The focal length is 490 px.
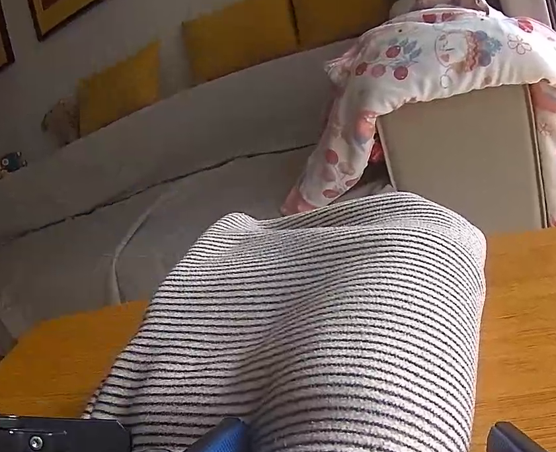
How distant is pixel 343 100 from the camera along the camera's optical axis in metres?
0.728

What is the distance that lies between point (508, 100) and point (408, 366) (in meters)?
0.642

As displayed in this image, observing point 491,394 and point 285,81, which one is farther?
point 285,81

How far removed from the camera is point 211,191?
1.136 m

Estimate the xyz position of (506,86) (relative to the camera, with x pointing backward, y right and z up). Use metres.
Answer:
(-0.641, 0.315, 0.213)

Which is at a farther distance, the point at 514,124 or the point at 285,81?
the point at 285,81

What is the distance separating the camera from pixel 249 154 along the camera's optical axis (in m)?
1.526

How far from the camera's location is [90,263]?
1.076 m

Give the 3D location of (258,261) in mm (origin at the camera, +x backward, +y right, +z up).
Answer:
(-192, -7, -14)

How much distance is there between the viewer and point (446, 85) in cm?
64.3

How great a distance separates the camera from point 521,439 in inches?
3.74

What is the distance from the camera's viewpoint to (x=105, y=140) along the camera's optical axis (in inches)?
69.51

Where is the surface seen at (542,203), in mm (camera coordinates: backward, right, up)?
(-702, 411, 48)

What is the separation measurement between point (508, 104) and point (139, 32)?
1.519 m

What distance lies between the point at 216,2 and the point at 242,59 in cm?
27.8

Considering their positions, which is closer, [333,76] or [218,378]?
[218,378]

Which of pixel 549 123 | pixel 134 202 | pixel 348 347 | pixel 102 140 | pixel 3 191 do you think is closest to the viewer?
pixel 348 347

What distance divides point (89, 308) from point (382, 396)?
1.074 meters

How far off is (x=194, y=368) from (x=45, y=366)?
286 mm

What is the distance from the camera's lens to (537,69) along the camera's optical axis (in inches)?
23.82

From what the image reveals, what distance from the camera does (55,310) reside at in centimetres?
114.0

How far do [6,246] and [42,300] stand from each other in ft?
2.772

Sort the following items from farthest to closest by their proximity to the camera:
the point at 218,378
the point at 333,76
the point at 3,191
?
the point at 3,191 > the point at 333,76 > the point at 218,378
